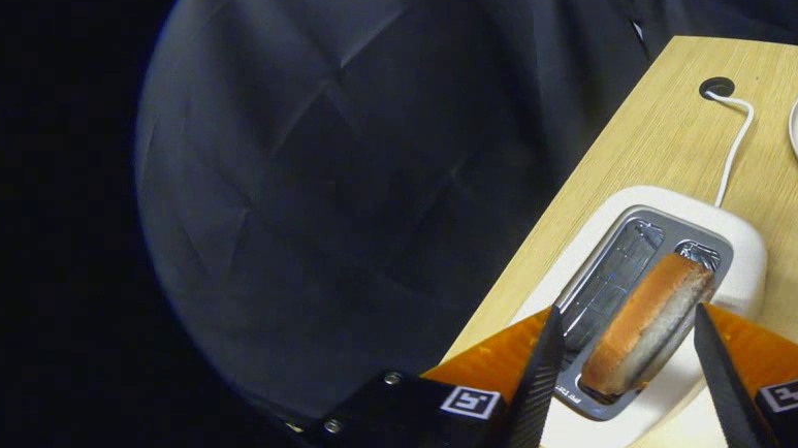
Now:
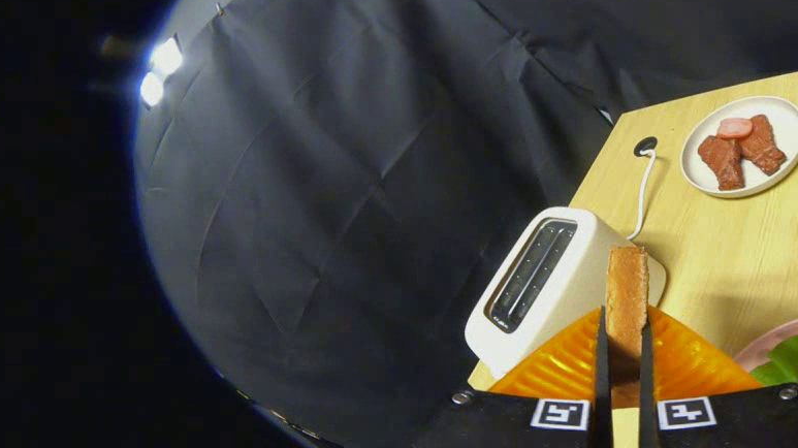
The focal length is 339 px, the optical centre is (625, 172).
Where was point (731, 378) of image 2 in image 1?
on the gripper
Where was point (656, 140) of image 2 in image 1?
[731, 85]
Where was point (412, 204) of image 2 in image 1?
[375, 109]
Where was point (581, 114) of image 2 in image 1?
[611, 21]
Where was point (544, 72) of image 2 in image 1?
out of view
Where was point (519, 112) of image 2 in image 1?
[536, 6]
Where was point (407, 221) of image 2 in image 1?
[365, 131]
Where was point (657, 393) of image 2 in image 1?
on the gripper
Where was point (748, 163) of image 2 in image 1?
out of view
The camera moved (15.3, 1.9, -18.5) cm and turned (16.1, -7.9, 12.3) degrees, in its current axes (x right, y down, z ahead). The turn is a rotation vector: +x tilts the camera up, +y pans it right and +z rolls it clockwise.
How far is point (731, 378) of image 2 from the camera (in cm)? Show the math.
In image 1: it moves with the camera, so can't triangulate
Estimated depth ≈ 7.9 cm
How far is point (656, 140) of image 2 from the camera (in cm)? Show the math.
In image 1: (731, 85)
Lens distortion: too large to triangulate
Estimated depth ≈ 67.9 cm
